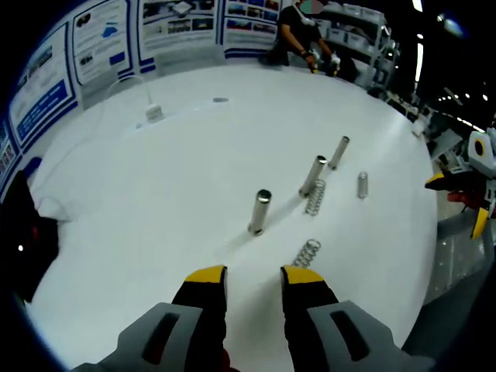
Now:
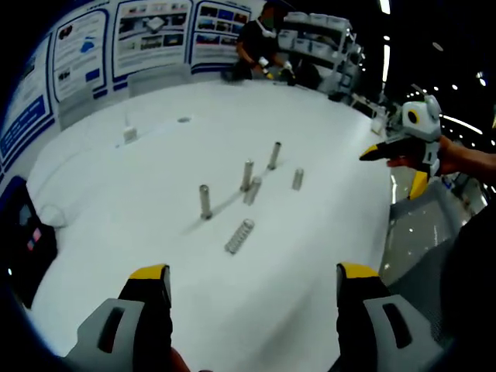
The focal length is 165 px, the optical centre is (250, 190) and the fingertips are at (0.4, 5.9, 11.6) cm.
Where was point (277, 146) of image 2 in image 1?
[345, 141]
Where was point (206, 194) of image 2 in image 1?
[263, 206]
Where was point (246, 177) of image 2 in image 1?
[311, 178]
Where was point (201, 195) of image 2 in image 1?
[256, 204]
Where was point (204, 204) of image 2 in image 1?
[258, 215]
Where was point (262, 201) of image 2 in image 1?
[327, 210]
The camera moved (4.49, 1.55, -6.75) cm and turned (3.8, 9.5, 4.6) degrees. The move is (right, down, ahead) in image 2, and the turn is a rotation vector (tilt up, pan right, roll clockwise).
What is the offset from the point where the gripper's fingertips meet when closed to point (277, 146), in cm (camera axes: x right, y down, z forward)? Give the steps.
In image 1: (345, 141)
Lens distortion: too large to triangulate
Estimated depth ≈ 28.5 cm
Right of the camera ≈ 4.9 cm
Down from the camera ≈ -7.9 cm
Offset = (right, down, depth) − fingertips = (4.9, -7.9, 28.5) − (0.4, 5.9, 11.6) = (4.5, -13.8, 16.9) cm
Between the fingers? no
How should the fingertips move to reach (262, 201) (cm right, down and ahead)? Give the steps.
In image 1: (327, 210)
Lens distortion: too large to triangulate
Estimated depth ≈ 26.3 cm
Right of the camera = (x − centre x) × depth ÷ focal length = (262 − 250) × 26.3 ÷ 165 = 1.9 cm
Down from the camera = (y − centre y) × depth ÷ focal length = (201 − 190) × 26.3 ÷ 165 = 1.8 cm
Offset = (right, down, depth) − fingertips = (1.9, 1.8, 26.3) − (0.4, 5.9, 11.6) = (1.5, -4.1, 14.7) cm
Between the fingers? no
